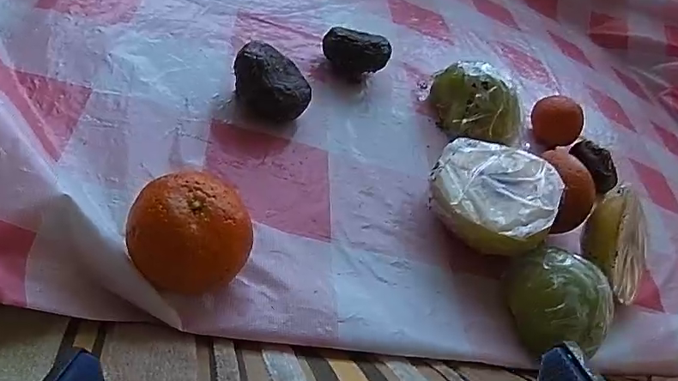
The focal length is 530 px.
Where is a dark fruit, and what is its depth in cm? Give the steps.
Pixel: (269, 84)
Edges: (236, 58), (302, 111)
Size in pixels = √((302 - 236)² + (111 - 58)²) = 85 px
Real size ≈ 3.9 cm
Depth = focal length × real size / size in pixels = 530 × 3.9 / 85 = 24.3 cm
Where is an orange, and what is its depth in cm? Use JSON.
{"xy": [188, 232], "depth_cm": 15.5}
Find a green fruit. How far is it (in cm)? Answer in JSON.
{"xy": [559, 301], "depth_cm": 20.4}
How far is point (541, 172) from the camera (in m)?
0.238
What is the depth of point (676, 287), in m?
0.301
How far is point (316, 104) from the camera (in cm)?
27.3
